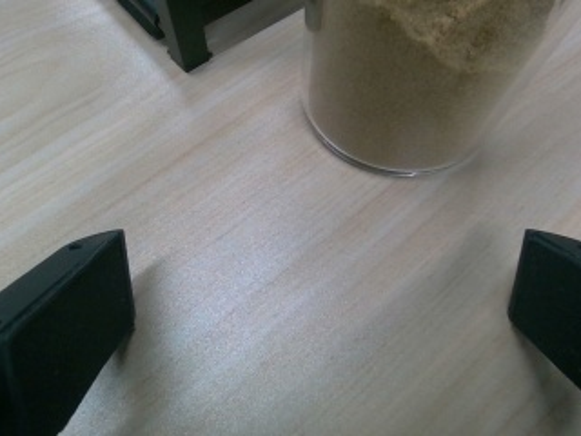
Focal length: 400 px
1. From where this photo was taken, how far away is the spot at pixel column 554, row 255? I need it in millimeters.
80 millimetres
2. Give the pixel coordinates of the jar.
column 418, row 80
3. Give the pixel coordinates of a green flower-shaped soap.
no green flower-shaped soap visible
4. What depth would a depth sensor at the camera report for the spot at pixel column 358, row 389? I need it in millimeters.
104 millimetres
